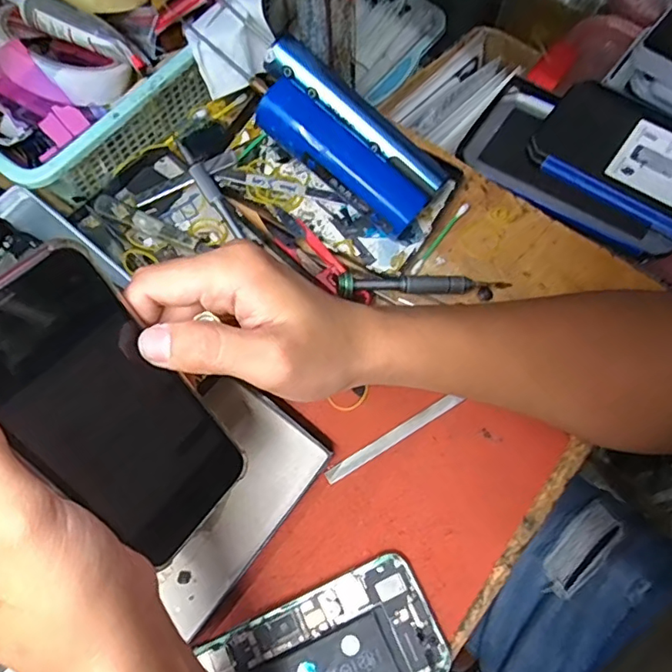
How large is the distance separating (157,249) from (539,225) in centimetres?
28.7

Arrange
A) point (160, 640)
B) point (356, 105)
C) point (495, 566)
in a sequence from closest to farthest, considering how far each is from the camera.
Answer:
point (160, 640) < point (495, 566) < point (356, 105)

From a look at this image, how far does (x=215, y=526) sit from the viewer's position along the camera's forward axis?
34.1 cm

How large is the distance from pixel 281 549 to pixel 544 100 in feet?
1.33

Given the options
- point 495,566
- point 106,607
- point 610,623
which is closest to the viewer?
point 106,607

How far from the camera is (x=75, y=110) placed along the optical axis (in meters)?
0.38

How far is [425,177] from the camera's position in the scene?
393 mm

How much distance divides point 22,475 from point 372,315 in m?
0.17

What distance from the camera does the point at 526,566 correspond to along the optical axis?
0.49 m

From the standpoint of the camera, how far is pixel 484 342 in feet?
0.96

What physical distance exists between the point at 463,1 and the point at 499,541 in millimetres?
587

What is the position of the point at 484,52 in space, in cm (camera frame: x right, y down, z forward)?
(15.4, -29.1, 57.3)

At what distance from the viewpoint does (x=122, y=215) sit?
0.40 m

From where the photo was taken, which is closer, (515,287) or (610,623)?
(515,287)

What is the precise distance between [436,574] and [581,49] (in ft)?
1.47

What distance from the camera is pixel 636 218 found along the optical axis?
15.89 inches

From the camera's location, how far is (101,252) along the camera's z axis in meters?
0.39

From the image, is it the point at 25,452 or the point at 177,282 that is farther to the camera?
the point at 177,282

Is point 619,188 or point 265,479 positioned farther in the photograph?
point 619,188

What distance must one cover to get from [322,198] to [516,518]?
0.880ft

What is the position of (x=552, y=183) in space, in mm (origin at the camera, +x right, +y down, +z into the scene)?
(167, -117, 423)

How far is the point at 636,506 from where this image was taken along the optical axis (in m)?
0.84

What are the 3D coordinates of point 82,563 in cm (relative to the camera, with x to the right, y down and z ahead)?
(-8.9, 8.1, 18.8)
